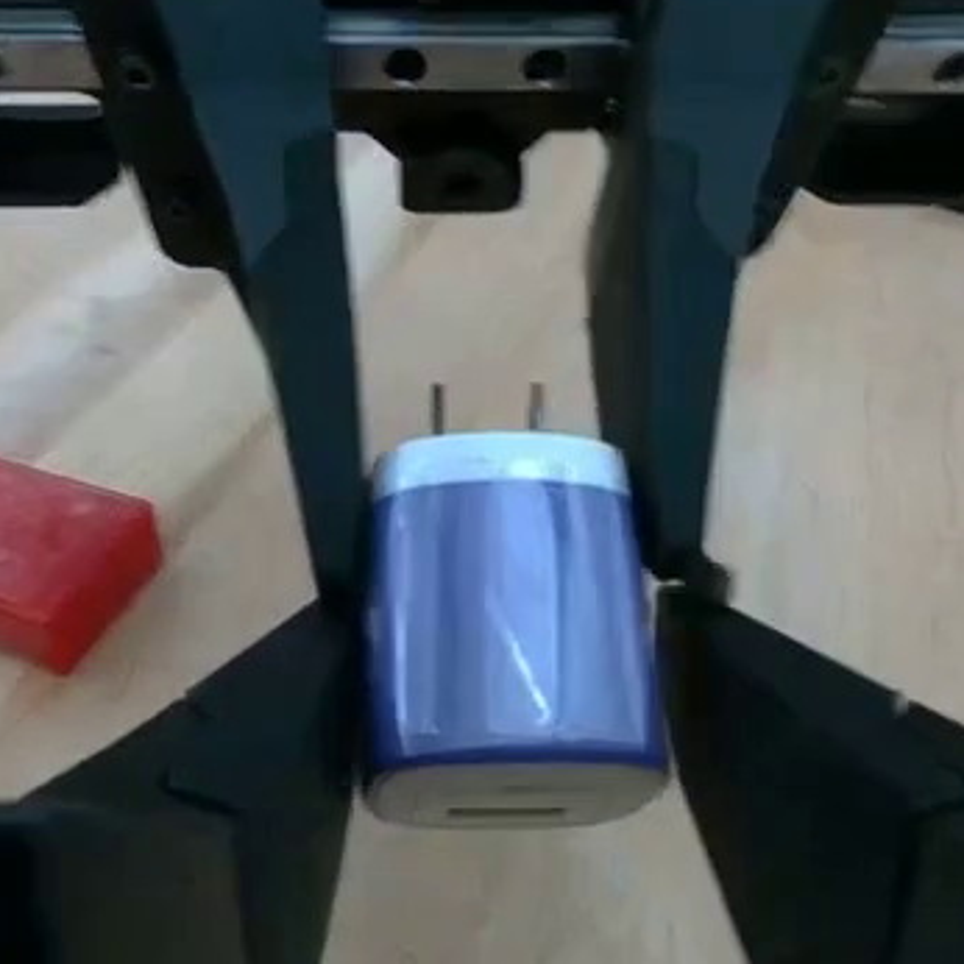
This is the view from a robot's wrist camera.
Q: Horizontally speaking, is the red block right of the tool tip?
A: no
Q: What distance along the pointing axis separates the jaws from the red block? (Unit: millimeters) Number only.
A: 57
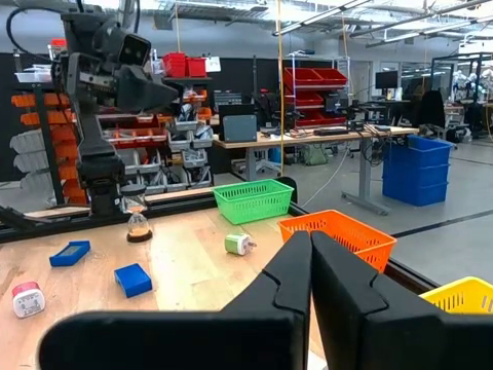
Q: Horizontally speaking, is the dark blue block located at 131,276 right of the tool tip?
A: no
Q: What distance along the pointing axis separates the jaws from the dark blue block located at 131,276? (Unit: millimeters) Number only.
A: 291
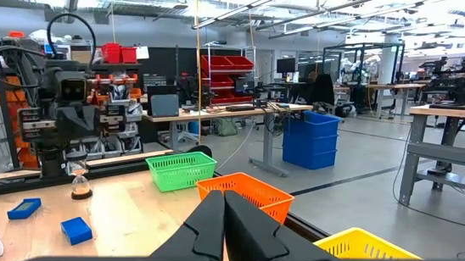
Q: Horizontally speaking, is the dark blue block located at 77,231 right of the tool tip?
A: no
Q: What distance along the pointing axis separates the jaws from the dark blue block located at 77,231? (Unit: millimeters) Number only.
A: 281
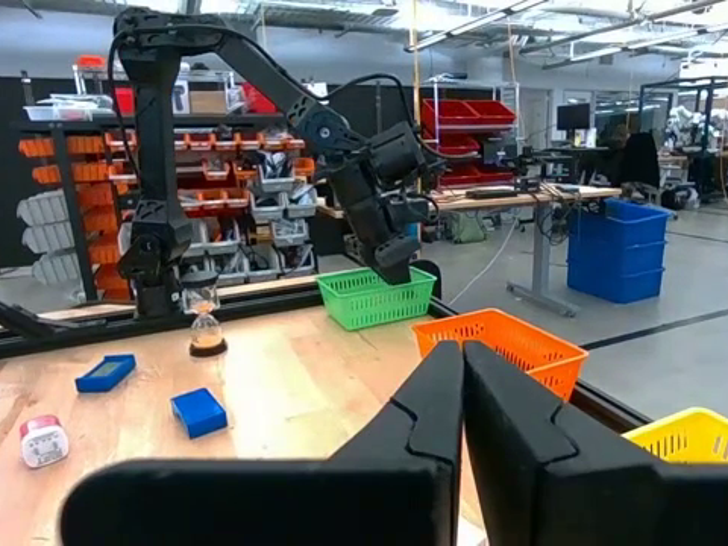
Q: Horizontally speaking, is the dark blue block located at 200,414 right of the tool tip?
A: no
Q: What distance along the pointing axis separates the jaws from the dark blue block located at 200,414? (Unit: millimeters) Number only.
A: 281
